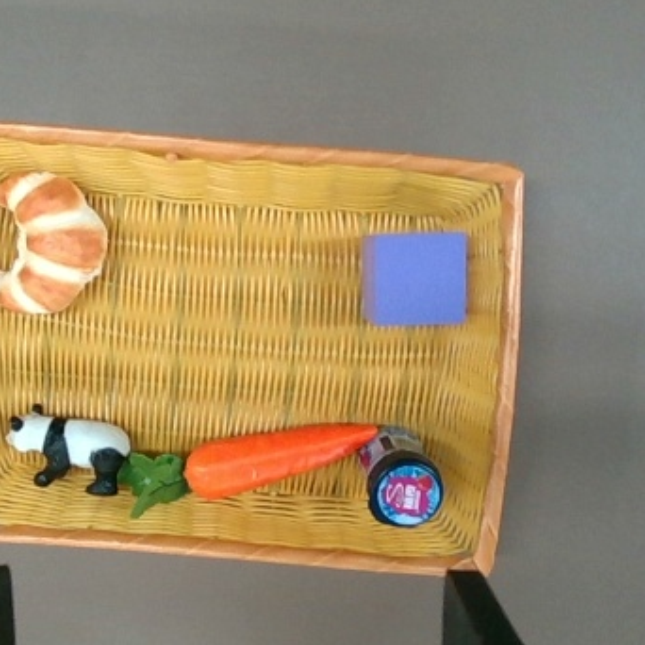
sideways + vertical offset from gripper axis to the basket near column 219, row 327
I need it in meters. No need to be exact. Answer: left: 0.03m, up: 0.04m
